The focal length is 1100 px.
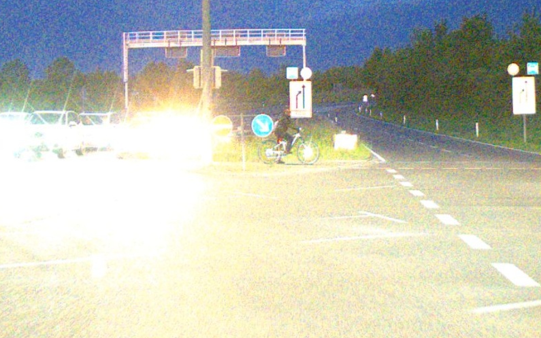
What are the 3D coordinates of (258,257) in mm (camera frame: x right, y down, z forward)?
(-122, 932, 12251)

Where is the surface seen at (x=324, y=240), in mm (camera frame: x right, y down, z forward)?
(698, 874, 14222)

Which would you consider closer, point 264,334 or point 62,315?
point 264,334

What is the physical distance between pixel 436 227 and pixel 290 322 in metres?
7.79

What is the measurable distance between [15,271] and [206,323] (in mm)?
3456

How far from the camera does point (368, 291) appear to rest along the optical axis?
9.92 metres

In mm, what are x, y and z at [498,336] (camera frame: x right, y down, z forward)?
(1622, 1138, 7799)

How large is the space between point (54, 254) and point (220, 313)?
423 cm

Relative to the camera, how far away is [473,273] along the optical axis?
36.2ft

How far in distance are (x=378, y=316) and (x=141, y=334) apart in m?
1.89

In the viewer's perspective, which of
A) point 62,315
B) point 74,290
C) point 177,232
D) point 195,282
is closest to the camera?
point 62,315

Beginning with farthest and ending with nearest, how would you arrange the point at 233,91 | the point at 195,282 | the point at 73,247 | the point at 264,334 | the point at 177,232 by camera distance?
the point at 233,91
the point at 177,232
the point at 73,247
the point at 195,282
the point at 264,334

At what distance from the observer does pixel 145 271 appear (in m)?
11.2

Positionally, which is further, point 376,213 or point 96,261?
point 376,213

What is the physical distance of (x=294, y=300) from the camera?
9.41 metres

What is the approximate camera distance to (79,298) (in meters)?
9.65

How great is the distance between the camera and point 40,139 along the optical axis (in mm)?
39675

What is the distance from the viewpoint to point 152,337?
25.5 ft

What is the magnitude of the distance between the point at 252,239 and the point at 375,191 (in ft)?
29.2

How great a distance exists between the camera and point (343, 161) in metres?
36.0

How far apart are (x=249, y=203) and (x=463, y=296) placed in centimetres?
1068

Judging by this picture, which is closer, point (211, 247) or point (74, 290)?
point (74, 290)

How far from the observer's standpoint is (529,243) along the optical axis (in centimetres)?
1368
